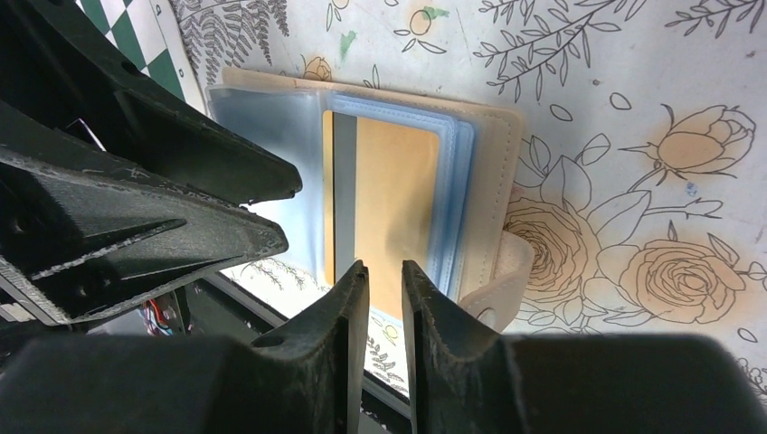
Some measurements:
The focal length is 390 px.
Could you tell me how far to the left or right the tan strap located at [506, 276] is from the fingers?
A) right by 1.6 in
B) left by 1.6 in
A
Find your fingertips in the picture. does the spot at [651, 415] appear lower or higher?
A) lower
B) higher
A
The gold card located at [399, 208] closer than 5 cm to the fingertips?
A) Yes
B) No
A
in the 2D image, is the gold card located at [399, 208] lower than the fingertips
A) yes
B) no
B
